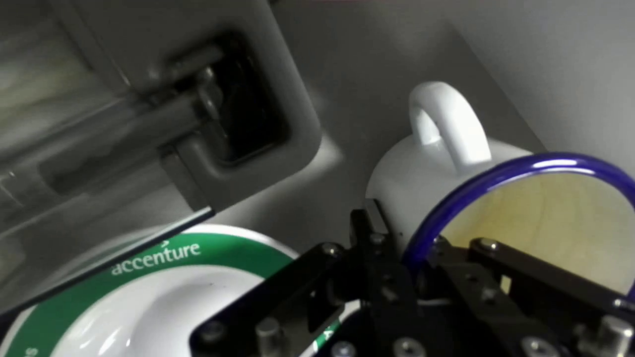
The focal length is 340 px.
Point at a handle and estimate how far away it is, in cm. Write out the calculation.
Position in the image: (462, 127)
Opposite edges: (434, 81), (459, 169)
Size in the image = sqrt((459 - 434)**2 + (169 - 81)**2) = 91 px
Real size ~ 3.5 cm
Distance from the camera = focal length * real size / size in the image = 340 * 3.5 / 91 = 13.1 cm
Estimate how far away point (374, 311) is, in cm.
8.2
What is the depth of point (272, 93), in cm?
11.1
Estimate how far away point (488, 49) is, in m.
0.190
